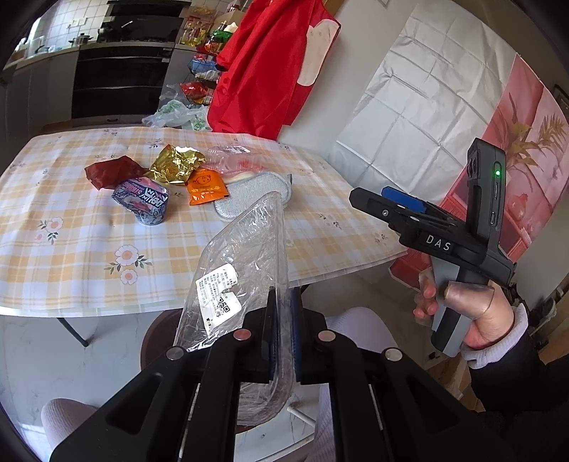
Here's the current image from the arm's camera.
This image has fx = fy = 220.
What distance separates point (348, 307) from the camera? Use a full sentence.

The distance from the camera to point (348, 307) is 40.1 inches.

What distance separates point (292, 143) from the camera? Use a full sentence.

The distance from the camera to point (292, 143) is 33.7 inches.

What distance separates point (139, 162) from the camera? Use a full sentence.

The distance from the camera to point (139, 162) is 16.1 inches.

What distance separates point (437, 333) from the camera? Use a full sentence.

The distance from the camera to point (437, 333) is 6.2 inches.

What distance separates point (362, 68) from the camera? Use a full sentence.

The distance from the camera to point (362, 68) is 26.2 inches.

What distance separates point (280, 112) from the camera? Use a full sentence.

The distance from the camera to point (280, 112) is 27.0 inches.

